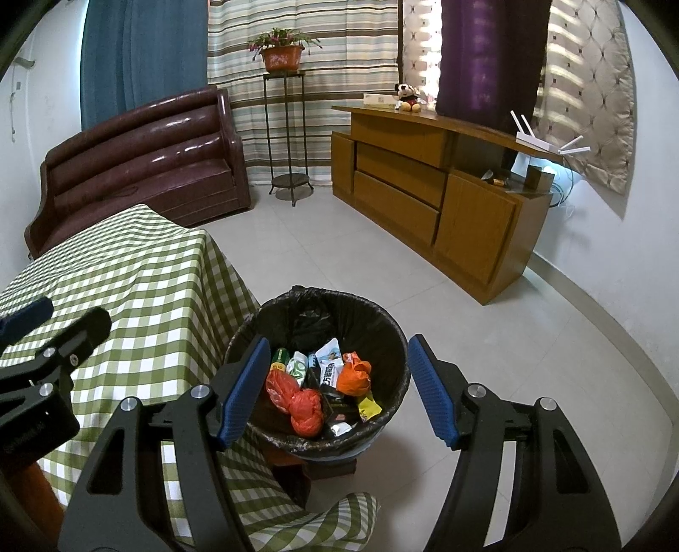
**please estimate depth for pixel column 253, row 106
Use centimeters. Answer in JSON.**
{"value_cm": 176}

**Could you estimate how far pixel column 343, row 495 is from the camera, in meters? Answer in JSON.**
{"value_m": 0.49}

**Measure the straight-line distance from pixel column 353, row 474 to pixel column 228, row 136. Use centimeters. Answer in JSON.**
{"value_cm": 196}

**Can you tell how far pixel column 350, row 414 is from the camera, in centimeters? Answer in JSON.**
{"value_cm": 30}

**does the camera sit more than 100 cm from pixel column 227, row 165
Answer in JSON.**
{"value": true}

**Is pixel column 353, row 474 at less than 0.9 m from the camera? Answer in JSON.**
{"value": true}

